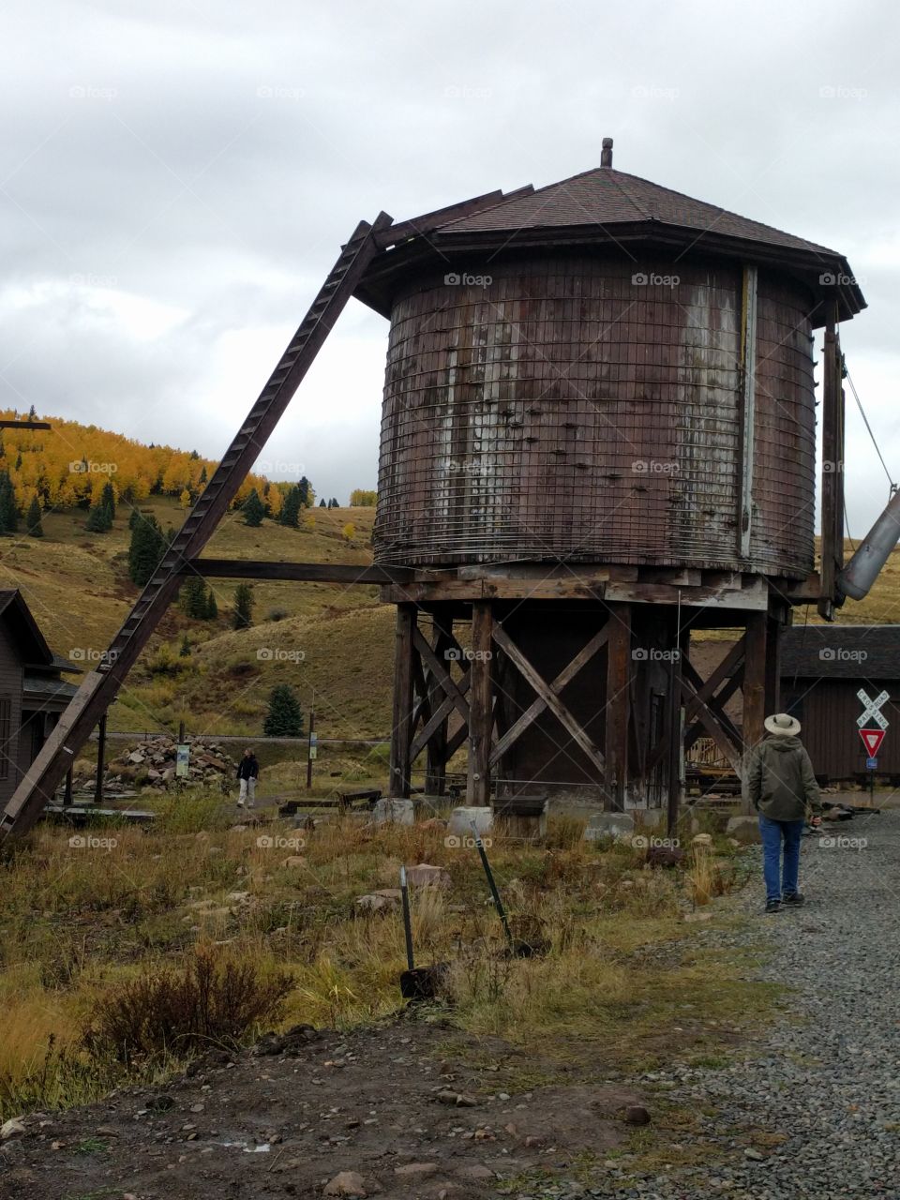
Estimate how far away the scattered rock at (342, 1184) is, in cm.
502.3
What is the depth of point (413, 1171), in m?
5.195
